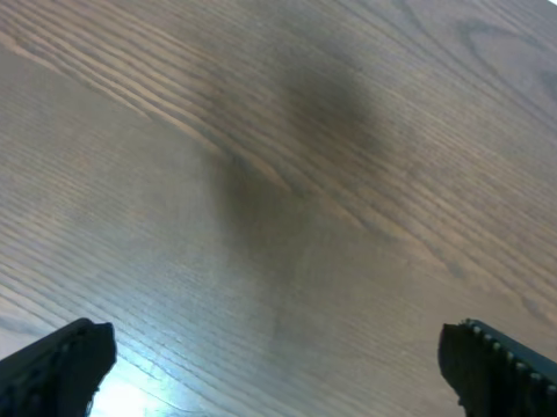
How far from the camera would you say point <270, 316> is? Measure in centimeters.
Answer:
Approx. 31.1 centimeters.
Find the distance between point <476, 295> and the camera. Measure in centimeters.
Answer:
Approx. 34.7 centimeters.
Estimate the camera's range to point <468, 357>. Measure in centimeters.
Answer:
Approx. 8.3 centimeters.
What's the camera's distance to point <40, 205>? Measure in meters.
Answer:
Approx. 0.297 meters.
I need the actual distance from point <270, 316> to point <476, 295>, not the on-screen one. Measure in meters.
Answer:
Approx. 0.193 meters.
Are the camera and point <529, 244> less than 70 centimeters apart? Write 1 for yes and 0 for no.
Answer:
1
